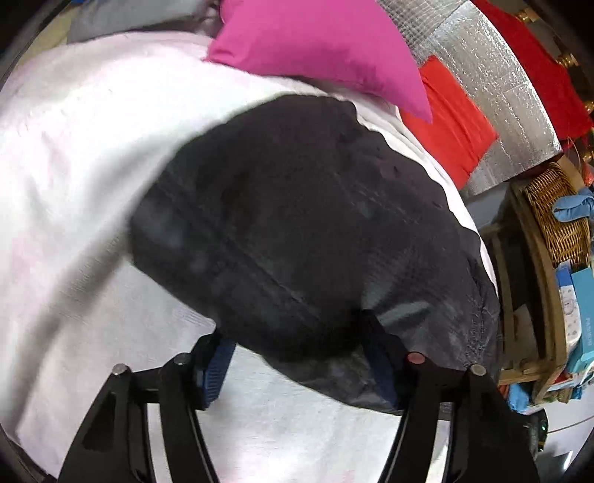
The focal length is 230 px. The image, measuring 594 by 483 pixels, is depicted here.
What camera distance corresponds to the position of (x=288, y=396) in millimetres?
123

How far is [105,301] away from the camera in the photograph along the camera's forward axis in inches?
3.40

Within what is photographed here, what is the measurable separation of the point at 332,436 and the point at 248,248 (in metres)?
0.146

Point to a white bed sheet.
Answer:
(74, 156)

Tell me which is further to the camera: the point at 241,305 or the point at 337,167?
the point at 337,167

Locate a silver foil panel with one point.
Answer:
(493,74)

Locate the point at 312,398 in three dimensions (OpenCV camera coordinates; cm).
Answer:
(1.0, 9.5, 13.0)

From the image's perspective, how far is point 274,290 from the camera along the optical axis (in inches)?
4.00

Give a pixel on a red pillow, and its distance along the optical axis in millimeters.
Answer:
(453, 119), 514 millimeters

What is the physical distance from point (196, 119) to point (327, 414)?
0.249 meters

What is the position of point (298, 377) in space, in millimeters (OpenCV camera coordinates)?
(1, 70, 118)

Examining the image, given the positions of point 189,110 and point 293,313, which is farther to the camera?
point 189,110

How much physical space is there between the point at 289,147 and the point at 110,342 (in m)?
0.145

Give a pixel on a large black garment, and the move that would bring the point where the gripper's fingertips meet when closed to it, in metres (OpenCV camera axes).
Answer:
(297, 230), offset (0.000, -0.046, -0.022)

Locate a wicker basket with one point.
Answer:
(562,238)

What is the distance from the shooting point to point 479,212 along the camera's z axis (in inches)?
33.70

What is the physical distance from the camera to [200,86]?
0.166 meters

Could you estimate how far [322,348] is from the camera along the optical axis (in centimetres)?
11.0

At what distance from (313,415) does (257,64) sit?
350 millimetres

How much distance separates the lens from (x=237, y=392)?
10.9cm

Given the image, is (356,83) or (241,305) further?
(356,83)

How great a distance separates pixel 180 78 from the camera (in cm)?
15.7

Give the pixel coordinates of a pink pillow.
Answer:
(319,48)
